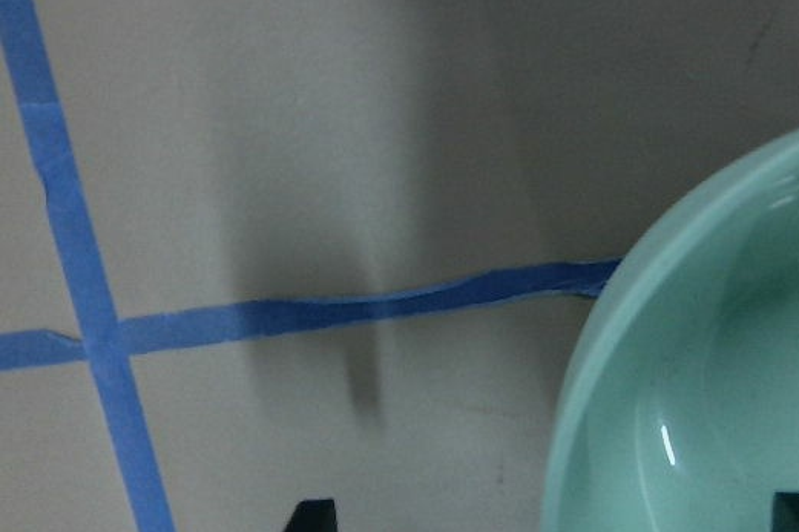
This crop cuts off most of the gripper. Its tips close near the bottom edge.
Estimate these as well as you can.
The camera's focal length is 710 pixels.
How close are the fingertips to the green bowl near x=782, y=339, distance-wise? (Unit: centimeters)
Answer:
7.1 cm.
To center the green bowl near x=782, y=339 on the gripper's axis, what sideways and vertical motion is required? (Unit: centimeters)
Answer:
5.9 cm right, then 3.5 cm up.
